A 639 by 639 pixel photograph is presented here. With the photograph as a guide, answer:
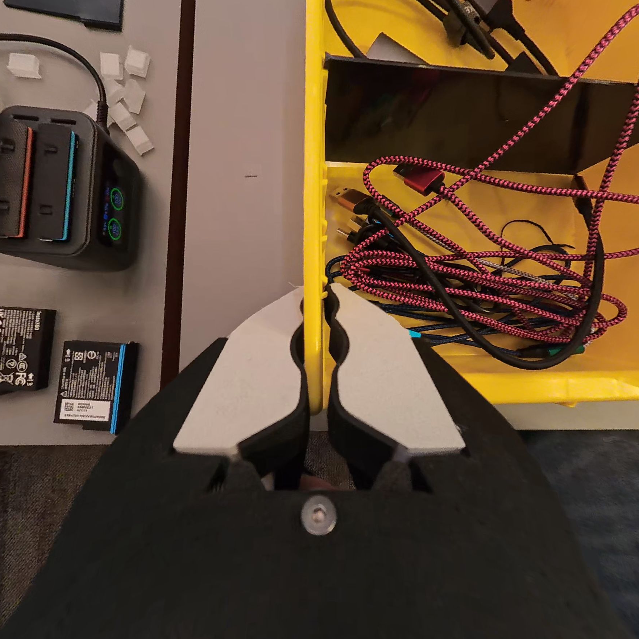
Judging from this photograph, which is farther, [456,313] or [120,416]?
[120,416]

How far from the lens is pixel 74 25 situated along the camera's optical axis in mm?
193

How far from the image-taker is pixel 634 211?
0.574 ft

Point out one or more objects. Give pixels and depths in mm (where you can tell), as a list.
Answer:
- usb cables (481, 265)
- dark charging case (67, 182): 142 mm
- red connector (423, 180): 159 mm
- black divider (462, 115): 147 mm
- yellow bin (313, 115): 102 mm

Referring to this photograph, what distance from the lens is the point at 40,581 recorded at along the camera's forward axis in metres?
0.046

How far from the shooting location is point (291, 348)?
0.296 ft

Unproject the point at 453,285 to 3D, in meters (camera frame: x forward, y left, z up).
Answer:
(0.178, -0.082, 0.021)

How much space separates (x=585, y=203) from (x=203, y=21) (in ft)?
0.916

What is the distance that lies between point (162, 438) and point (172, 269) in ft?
0.521

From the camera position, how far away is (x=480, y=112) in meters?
0.145

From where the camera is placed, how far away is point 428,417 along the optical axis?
2.74 inches

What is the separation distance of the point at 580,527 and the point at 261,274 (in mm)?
303

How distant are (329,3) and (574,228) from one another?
8.58 inches

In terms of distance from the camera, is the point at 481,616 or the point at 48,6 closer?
the point at 481,616

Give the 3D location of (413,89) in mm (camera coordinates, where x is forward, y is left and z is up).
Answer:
(132, -43, 107)

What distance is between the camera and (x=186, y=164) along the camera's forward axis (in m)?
0.200

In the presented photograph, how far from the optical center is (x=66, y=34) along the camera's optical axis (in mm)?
192

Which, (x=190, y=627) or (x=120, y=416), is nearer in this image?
(x=190, y=627)
